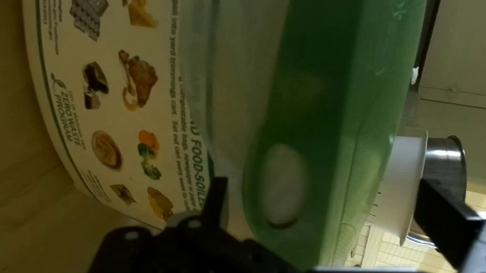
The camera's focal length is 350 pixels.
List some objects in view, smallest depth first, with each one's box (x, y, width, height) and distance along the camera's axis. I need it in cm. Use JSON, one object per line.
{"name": "shiny metal pot", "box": [407, 136, 60, 111], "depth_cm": 66.6}
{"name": "white plastic container", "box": [368, 132, 59, 113], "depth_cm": 68.0}

